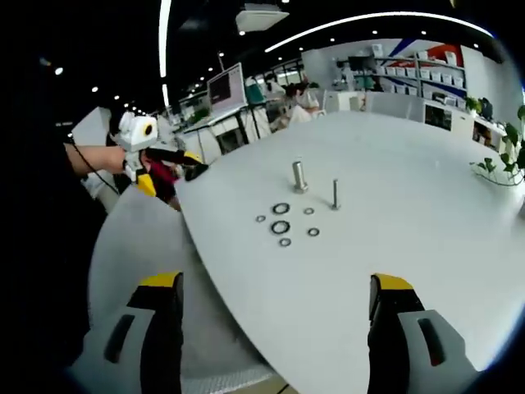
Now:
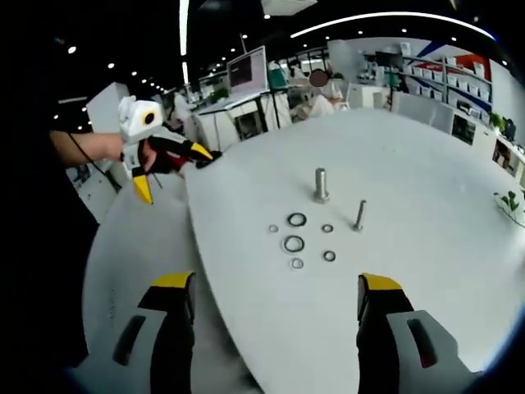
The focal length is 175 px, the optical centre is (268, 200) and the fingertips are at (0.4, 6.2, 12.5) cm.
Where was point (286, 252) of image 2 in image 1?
[274, 234]
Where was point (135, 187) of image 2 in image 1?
[140, 184]
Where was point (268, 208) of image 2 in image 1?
[254, 202]
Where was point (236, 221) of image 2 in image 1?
[227, 217]
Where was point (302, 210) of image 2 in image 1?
[285, 200]
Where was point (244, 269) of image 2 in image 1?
[238, 254]
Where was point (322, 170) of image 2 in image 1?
[298, 162]
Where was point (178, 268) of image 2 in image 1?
[175, 265]
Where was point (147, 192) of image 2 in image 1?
[151, 186]
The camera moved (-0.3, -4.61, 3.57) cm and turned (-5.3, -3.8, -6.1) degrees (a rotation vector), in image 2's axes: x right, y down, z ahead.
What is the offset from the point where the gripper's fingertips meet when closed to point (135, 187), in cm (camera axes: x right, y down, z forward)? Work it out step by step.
In image 1: (140, 184)
Lens distortion: too large to triangulate
Estimated depth ≈ 20.7 cm
Right of the camera ≈ -20.0 cm
Down from the camera ≈ -2.0 cm
From the fingertips = (right, down, depth) − fingertips = (-20.0, -2.0, 20.7) − (0.4, 6.2, 12.5) = (-20.4, -8.2, 8.2) cm
Between the fingers? no
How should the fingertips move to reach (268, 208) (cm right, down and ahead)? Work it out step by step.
In image 1: (254, 202)
Lens distortion: small
With the camera's turn undone = (254, 202) rotated by (5.3, 3.8, 6.1) degrees = (266, 185)
Shift in y = 185 − 208 = -23 px
Pixels from centre = 185 − 200 = -15 px
Depth = (focal length × move down − pixels from centre × move ahead) / shift = (175 × (-4.61) − (-15) × 3.57) / (-23) = (-806.75 − (-53.55)) / (-23) = -753.2 / (-23) = 32.7 cm
Right of the camera = (x − centre x) × depth / focal length = (268 − 268) × 32.7 / 175 = 0.0 cm
Down from the camera = (y − centre y) × depth / focal length = (208 − 200) × 32.7 / 175 = 1.5 cm
From the fingertips = (right, down, depth) − fingertips = (0.0, 1.5, 32.7) − (0.4, 6.2, 12.5) = (-0.4, -4.7, 20.2) cm
Between the fingers? no
